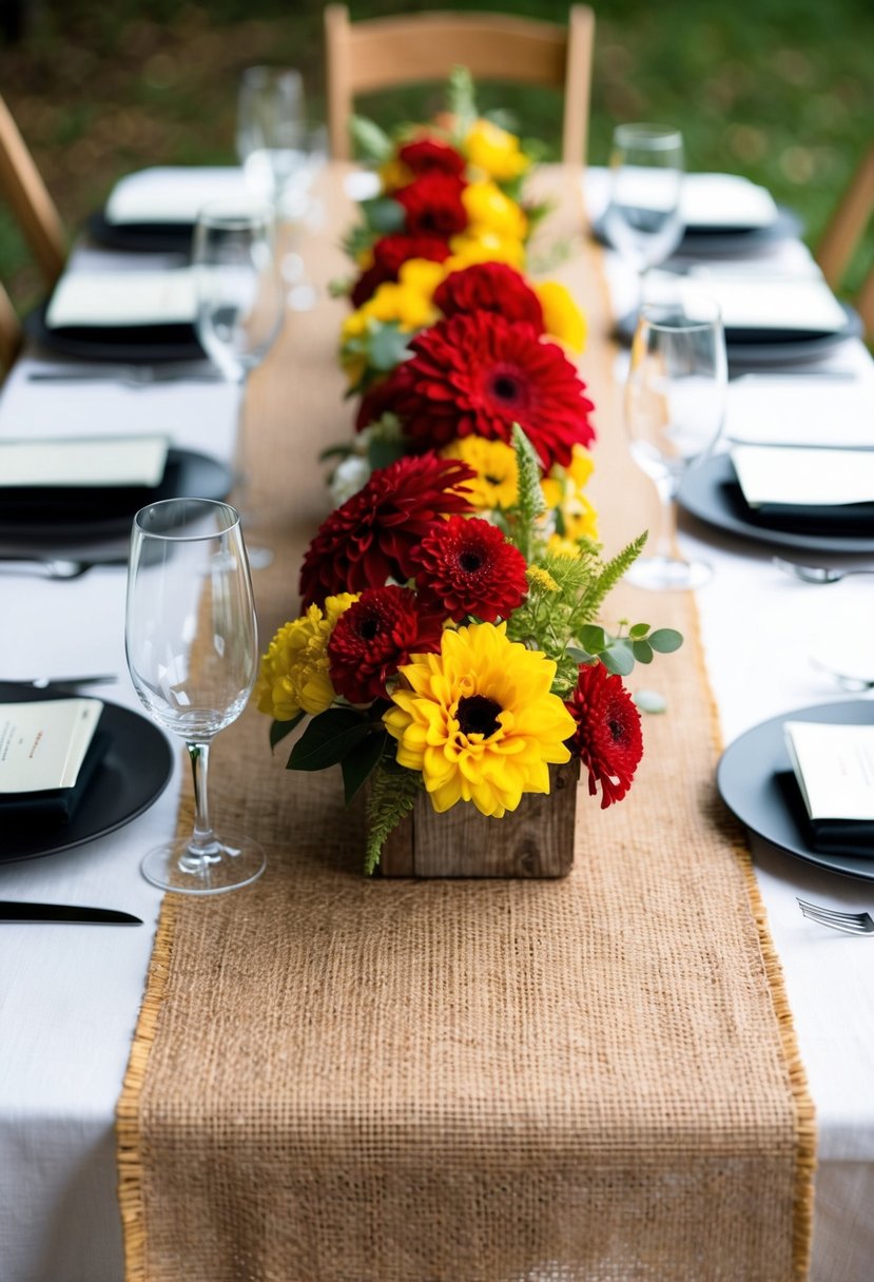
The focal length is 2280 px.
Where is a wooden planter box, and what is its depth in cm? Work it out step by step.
Location: (488, 837)
Edges: (381, 858), (576, 817)
Span in the image = sqrt((576 - 381)**2 + (858 - 817)**2) = 199 px
Real span ~ 12.1 cm
Depth = focal length * real span / span in the image = 2280 * 12.1 / 199 = 138.6 cm
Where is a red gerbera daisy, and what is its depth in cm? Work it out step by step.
Location: (489, 386)
Edges: (397, 371), (593, 407)
Span in the image = sqrt((593 - 397)**2 + (407 - 371)**2) = 199 px
Real span ~ 14.6 cm
Depth = focal length * real span / span in the image = 2280 * 14.6 / 199 = 167.3 cm
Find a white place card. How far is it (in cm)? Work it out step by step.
Location: (773, 302)
Edges: (681, 291), (845, 314)
Span in the image = sqrt((845 - 681)**2 + (314 - 291)**2) = 166 px
Real span ~ 16.6 cm
Depth = focal length * real span / span in the image = 2280 * 16.6 / 166 = 228.0 cm
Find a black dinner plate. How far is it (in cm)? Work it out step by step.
Location: (769, 343)
Edges: (618, 337), (859, 337)
Span in the image = 859 - 618 = 241 px
Real span ~ 23.3 cm
Depth = focal length * real span / span in the image = 2280 * 23.3 / 241 = 220.4 cm
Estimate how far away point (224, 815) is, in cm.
147.6
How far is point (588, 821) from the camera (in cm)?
146.9
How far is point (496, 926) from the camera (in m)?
1.368
